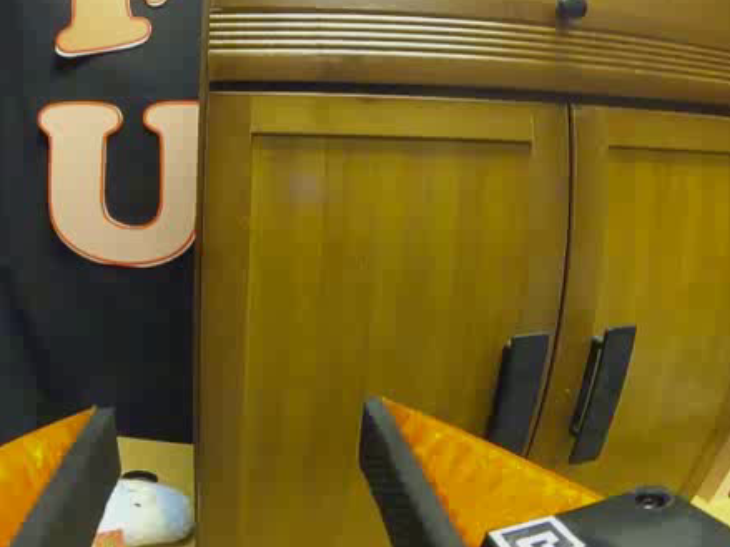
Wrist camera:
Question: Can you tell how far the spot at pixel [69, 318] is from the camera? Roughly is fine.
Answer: Roughly 482 mm.

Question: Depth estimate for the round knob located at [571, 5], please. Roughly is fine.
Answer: The depth is 201 mm.

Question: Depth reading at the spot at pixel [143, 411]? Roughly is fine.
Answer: 521 mm, roughly.

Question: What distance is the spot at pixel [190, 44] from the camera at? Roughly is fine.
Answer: It's 459 mm away.

